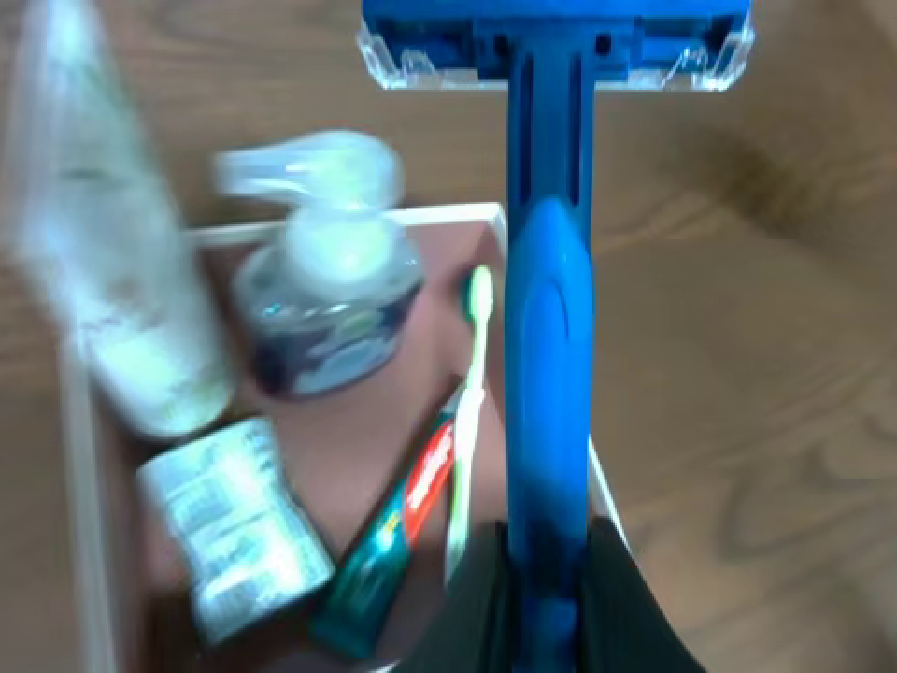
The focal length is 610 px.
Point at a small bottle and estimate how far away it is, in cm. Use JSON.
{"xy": [327, 286], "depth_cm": 24.0}
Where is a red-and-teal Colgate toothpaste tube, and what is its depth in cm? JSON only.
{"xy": [365, 586], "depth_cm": 29.0}
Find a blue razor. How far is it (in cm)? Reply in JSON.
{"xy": [552, 47], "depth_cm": 6.8}
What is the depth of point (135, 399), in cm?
23.3
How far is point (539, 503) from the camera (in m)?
0.07
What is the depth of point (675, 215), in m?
0.49
